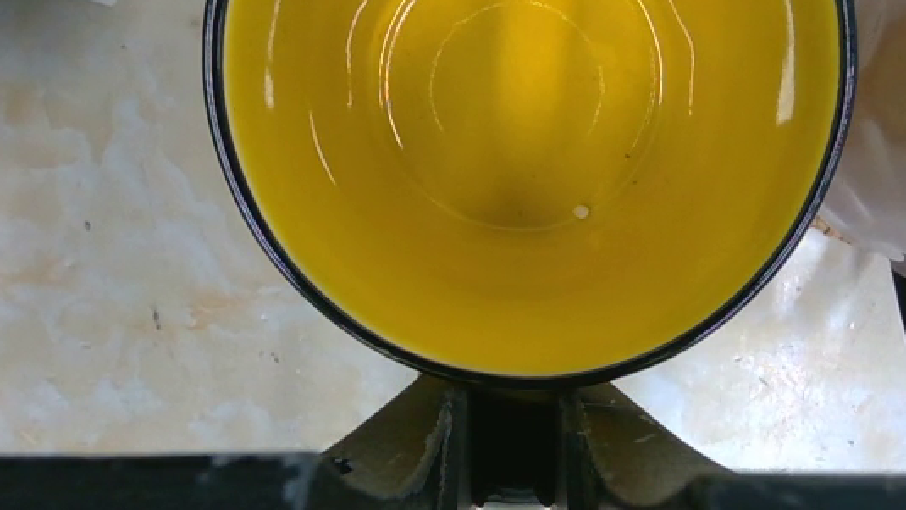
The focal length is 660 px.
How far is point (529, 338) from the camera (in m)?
0.103
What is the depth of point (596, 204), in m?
0.137
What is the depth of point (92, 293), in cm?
19.9
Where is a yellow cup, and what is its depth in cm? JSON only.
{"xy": [529, 90], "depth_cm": 13.8}
